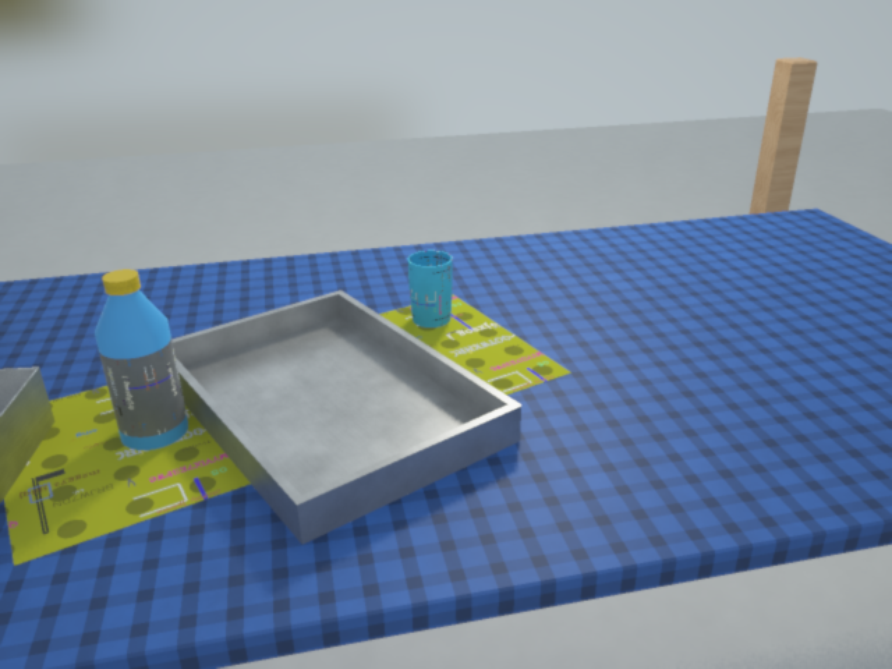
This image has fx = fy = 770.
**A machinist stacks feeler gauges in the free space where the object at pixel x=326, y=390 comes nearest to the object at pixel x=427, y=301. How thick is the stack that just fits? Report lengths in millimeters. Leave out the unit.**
62

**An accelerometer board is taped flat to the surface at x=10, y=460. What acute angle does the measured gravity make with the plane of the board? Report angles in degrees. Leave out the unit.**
0

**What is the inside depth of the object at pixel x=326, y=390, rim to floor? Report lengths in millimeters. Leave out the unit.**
32

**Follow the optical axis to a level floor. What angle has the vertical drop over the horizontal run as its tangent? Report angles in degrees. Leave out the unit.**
27

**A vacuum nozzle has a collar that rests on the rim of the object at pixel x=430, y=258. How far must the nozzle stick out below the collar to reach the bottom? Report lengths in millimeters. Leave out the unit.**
78

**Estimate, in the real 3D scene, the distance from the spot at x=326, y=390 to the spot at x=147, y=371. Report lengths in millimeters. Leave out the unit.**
186

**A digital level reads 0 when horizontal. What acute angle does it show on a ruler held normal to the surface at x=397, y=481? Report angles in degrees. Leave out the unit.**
0

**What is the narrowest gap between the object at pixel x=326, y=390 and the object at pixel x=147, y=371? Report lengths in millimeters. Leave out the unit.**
9

